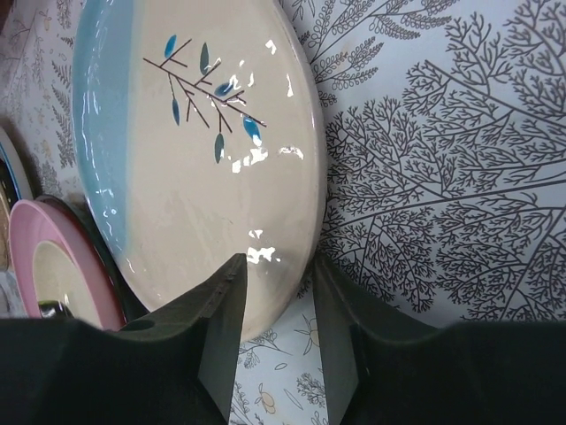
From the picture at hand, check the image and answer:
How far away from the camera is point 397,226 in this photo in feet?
0.41

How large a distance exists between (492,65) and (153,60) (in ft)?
0.52

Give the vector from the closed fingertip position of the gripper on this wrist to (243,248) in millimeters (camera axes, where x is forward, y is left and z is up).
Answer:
(20, 18, 4)

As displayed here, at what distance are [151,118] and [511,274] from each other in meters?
0.18

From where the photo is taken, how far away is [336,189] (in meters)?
0.14

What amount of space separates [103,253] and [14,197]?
0.18 m

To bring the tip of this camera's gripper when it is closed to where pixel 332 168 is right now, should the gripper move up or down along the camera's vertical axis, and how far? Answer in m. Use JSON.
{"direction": "up", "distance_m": 0.038}

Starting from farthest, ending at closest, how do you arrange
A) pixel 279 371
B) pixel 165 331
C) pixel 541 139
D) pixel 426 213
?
pixel 279 371
pixel 426 213
pixel 541 139
pixel 165 331

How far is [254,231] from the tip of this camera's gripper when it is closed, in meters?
0.02

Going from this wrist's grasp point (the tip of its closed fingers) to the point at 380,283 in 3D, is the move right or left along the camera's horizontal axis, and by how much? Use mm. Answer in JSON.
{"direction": "right", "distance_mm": 39}

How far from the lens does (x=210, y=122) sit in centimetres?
16.4

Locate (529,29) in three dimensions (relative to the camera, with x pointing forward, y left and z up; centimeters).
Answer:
(9.1, -6.5, 4.9)

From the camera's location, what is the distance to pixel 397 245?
0.420 feet

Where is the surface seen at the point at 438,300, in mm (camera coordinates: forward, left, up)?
(123, -55, -30)

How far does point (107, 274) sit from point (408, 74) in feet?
0.73

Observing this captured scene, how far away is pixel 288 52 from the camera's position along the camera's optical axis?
0.420 feet

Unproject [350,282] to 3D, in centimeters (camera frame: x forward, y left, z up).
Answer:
(10.6, -2.1, -2.0)

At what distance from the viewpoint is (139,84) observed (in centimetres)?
19.3

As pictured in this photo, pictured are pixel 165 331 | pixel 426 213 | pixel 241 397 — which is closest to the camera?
pixel 165 331

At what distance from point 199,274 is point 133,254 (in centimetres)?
7.1

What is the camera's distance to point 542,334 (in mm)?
33

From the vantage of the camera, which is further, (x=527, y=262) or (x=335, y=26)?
(x=335, y=26)

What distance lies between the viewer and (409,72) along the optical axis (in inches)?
4.39

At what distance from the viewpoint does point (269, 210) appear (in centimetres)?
15.3

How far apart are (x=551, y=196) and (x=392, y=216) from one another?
1.85 inches

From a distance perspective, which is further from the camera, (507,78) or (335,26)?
(335,26)
